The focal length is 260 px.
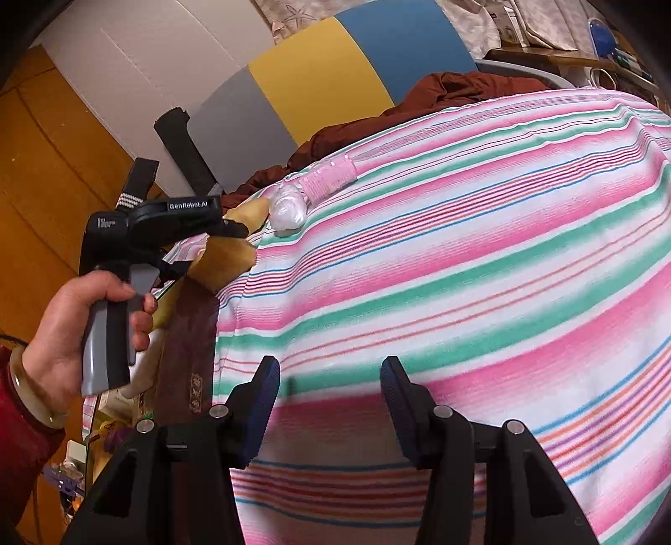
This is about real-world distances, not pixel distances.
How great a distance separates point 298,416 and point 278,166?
0.529 metres

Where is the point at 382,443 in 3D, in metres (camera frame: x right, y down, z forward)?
(0.026, 0.073, 0.109)

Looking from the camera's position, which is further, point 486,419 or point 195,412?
point 195,412

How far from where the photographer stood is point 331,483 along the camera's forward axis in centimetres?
10.7

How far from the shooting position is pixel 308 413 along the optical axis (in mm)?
141

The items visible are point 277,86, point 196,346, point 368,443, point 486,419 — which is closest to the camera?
point 486,419

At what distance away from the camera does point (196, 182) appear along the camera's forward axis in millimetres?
1018

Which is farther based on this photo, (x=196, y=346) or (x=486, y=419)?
(x=196, y=346)

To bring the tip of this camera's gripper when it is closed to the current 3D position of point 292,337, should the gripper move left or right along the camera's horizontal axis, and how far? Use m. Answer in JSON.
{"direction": "left", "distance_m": 0.028}

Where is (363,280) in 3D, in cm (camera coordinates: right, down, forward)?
(2.4, -1.0, 18.3)

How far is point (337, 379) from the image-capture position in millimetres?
145

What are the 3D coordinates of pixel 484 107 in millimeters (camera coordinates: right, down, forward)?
(230, -276, 256)

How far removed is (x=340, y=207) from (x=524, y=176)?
18.8 centimetres

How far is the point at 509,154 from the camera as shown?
7.24 inches

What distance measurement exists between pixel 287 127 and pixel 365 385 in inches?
36.24

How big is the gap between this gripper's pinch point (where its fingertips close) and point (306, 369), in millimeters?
38

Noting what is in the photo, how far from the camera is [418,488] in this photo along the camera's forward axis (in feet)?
0.283

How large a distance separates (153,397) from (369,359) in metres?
0.238

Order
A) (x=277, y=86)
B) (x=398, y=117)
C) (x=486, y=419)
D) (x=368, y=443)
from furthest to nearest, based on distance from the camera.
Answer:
(x=277, y=86) → (x=398, y=117) → (x=368, y=443) → (x=486, y=419)

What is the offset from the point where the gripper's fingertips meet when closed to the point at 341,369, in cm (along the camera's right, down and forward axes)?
(0.6, 0.8, 1.8)

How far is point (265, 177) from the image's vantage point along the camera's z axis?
517 millimetres

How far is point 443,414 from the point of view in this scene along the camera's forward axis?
73 millimetres

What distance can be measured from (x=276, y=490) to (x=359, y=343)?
0.105 metres

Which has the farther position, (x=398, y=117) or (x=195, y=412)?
(x=398, y=117)

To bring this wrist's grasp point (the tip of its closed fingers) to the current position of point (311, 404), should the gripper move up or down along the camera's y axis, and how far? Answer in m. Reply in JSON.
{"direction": "down", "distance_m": 0.029}

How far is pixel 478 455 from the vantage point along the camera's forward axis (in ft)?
0.199

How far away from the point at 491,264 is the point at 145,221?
0.242m
